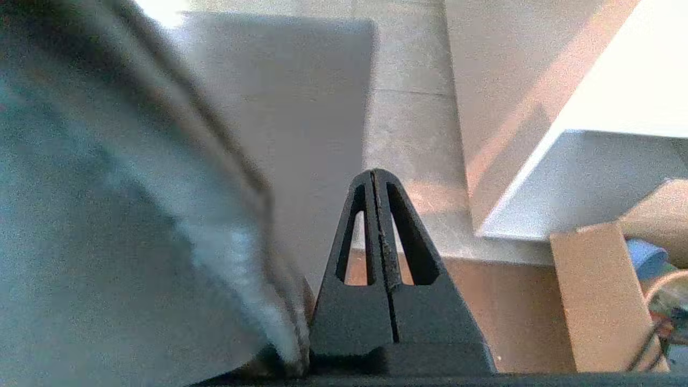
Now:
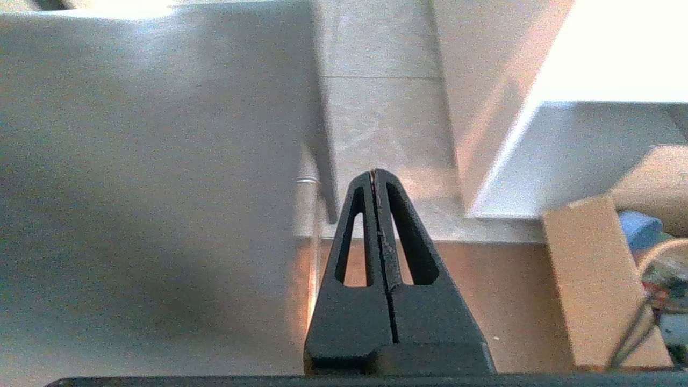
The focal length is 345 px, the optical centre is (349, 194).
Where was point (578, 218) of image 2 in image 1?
[587, 243]
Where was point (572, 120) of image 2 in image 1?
[580, 146]
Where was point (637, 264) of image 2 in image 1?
[644, 292]
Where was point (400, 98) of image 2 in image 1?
[411, 113]
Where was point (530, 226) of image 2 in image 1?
[538, 248]
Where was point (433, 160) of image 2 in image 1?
[442, 177]
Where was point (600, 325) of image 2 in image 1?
[607, 350]
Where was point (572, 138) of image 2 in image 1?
[580, 164]
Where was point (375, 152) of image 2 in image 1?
[384, 164]
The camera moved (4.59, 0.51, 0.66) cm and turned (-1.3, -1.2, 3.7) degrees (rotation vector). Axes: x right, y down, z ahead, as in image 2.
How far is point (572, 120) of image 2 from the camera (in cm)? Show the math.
In image 1: (580, 146)
Lens distortion: small
With the camera's turn undone = (580, 146) rotated by (1.3, 1.2, -3.7) degrees = (588, 122)
Shift in x = 588 − 572 = 16 px
Pixels from centre = 588 − 349 = 239 px
Depth = (focal length × move right − pixels from centre × move ahead) ÷ shift = (345 × 4.59 − 239 × 0.66) ÷ 16 = (1583.55 − 157.74) ÷ 16 = 1425.81 ÷ 16 = 89.1 cm
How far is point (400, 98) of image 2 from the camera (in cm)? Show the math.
In image 1: (411, 113)
Lens distortion: small
With the camera's turn undone = (411, 113) rotated by (1.3, 1.2, -3.7) degrees = (413, 100)
Shift in x = 413 − 400 = 13 px
Pixels from centre = 413 − 349 = 64 px
Depth = (focal length × move right − pixels from centre × move ahead) ÷ shift = (345 × 4.59 − 64 × 0.66) ÷ 13 = (1583.55 − 42.24) ÷ 13 = 1541.31 ÷ 13 = 118.6 cm
